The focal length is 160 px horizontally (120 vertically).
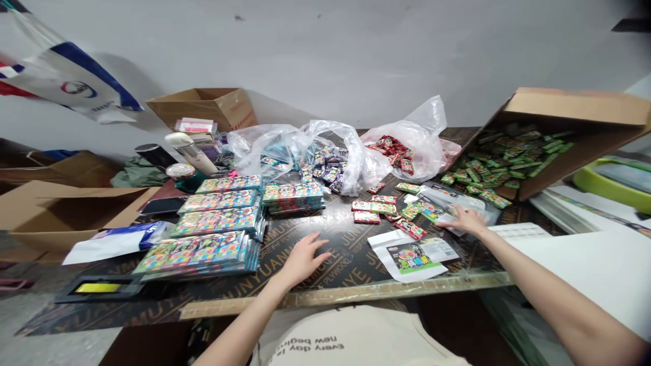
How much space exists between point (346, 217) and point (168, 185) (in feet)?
2.548

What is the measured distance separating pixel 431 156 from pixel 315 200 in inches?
19.90

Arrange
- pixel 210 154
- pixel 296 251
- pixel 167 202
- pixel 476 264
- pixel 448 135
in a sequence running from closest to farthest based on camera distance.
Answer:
1. pixel 296 251
2. pixel 476 264
3. pixel 167 202
4. pixel 210 154
5. pixel 448 135

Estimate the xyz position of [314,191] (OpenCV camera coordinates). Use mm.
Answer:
(-50, 41, 527)

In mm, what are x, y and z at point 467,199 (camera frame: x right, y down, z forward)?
(531, 90, 613)

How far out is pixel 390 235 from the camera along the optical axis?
1.608 ft

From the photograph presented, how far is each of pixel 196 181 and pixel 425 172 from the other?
88.0cm

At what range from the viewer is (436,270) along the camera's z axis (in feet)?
1.365

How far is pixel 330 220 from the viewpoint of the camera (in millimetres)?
529

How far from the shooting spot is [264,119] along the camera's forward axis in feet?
4.098

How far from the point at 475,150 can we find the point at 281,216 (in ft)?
3.224

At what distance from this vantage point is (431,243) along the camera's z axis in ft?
1.562

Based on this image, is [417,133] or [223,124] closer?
[417,133]

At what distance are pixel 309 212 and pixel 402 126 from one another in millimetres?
618

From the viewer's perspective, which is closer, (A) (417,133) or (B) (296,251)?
(B) (296,251)

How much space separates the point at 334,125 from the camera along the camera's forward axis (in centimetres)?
63.4

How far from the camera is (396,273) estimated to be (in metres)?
0.406

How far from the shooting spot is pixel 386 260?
1.417ft

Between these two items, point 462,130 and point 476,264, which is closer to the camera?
point 476,264

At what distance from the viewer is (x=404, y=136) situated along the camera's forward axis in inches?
28.36

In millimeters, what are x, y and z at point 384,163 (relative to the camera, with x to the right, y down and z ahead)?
(208, -93, 596)

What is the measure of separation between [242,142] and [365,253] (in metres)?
0.727

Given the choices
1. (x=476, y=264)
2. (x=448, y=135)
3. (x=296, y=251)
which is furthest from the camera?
(x=448, y=135)
